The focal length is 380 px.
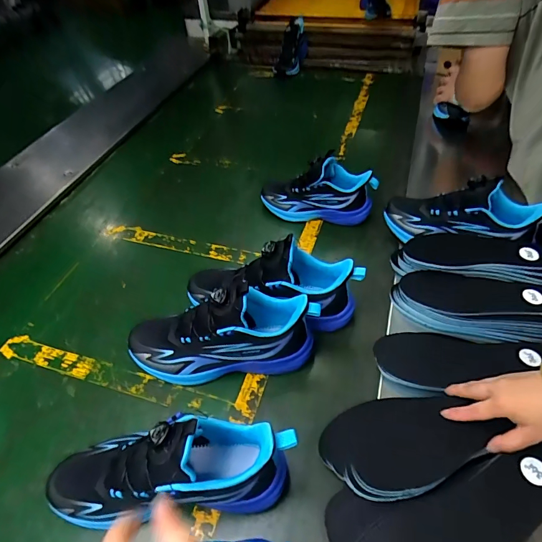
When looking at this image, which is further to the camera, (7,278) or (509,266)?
(7,278)

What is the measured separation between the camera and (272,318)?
59.6 centimetres

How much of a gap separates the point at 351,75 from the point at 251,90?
1.136ft

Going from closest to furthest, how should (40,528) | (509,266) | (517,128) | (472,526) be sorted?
(472,526)
(40,528)
(509,266)
(517,128)

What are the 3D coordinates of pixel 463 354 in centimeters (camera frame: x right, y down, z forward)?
(27.5, 11.9, 54.4)

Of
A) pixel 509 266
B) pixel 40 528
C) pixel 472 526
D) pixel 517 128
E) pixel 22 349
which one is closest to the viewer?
pixel 472 526

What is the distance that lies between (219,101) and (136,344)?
0.994m

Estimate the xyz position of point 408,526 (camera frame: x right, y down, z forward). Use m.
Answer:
(0.144, 0.268, 0.399)

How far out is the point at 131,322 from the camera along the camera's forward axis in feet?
2.198

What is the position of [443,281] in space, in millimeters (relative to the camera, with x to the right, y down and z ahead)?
(275, 17, 606)

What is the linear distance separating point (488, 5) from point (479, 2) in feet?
0.050

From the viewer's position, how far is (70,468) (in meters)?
0.455

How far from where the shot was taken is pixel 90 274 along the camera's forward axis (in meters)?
0.747

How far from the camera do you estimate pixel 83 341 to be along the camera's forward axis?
0.646m

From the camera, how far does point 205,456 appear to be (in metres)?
0.484

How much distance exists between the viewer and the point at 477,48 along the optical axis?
2.190 ft

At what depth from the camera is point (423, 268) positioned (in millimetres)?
612

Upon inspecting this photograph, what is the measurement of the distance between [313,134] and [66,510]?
1.178 m

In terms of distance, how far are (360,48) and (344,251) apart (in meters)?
1.006

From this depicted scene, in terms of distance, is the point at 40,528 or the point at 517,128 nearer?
the point at 40,528

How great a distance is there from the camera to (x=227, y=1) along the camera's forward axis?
72.11 inches

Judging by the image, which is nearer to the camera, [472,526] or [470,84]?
[472,526]

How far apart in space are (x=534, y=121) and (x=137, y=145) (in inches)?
36.68
